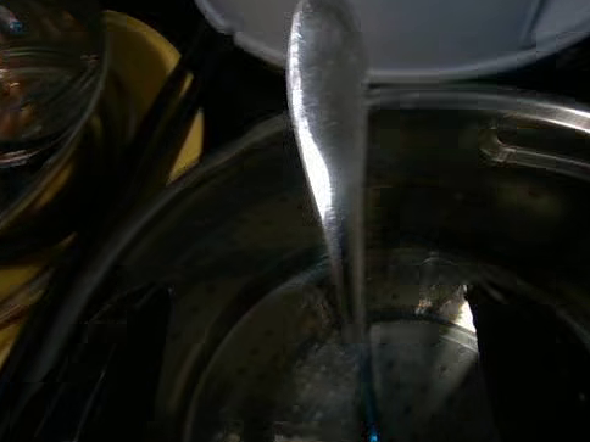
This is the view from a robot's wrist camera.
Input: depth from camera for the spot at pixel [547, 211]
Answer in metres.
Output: It's roughly 0.140 m from the lens.
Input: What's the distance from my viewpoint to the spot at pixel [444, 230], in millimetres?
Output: It's roughly 150 mm from the lens.
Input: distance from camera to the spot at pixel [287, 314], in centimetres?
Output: Estimated at 15.4 cm.
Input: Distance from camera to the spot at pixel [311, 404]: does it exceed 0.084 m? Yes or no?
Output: Yes.
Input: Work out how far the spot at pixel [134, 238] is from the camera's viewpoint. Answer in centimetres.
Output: Around 13.2 cm.
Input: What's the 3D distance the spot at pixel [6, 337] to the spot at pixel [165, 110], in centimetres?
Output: Around 10.2 cm, point to point.
